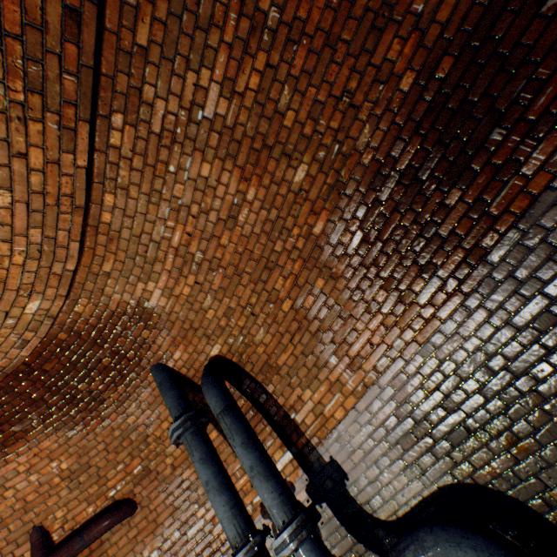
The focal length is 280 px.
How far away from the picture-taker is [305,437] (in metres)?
3.12

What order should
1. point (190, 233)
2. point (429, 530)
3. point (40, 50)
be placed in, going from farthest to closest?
point (190, 233)
point (429, 530)
point (40, 50)

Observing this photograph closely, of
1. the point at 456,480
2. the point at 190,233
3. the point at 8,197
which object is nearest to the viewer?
the point at 8,197

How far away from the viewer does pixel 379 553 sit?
2.59m

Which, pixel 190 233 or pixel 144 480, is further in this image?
pixel 144 480

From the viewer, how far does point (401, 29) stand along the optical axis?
1.99 metres

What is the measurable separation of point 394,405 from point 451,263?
135cm

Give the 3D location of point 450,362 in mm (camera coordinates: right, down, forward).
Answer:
(1355, 662, 2195)

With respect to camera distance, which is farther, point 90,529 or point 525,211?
point 90,529

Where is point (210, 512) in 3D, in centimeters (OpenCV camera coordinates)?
(-86, 295, 351)

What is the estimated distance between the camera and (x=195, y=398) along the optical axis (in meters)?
3.74

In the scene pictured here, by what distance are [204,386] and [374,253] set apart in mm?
2328

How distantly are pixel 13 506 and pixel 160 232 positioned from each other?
3831 mm

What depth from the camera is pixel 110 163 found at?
238 centimetres

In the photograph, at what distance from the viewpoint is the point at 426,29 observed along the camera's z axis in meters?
1.94

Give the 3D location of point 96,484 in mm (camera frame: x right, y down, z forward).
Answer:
(-2399, 2708, 3664)

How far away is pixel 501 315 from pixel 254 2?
285 centimetres

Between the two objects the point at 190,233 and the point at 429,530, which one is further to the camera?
the point at 190,233

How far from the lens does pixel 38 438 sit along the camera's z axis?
3.44 meters

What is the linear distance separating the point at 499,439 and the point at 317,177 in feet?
8.15

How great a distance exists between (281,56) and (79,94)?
1.50 meters

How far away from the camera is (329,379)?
295 centimetres

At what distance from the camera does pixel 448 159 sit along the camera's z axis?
6.70ft
